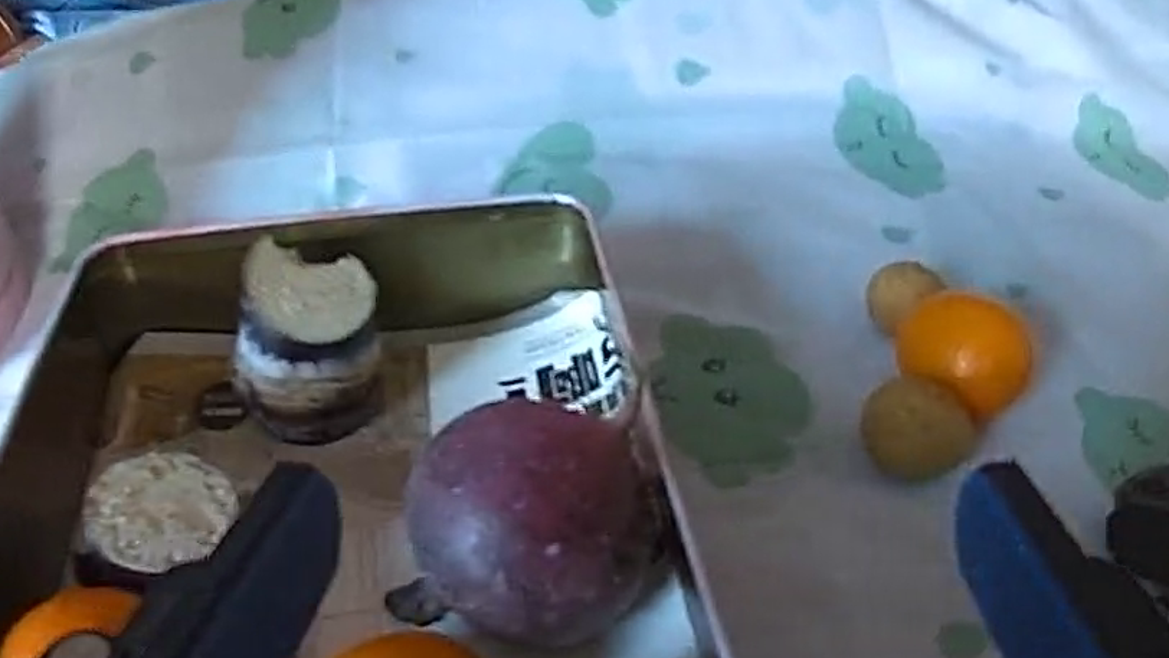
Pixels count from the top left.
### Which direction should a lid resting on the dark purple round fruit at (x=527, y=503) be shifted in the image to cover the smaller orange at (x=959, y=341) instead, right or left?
Right

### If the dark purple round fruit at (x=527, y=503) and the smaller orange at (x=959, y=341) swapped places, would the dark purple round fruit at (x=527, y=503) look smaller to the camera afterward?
Yes

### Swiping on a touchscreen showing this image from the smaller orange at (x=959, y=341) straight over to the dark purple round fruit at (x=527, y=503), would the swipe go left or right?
Left

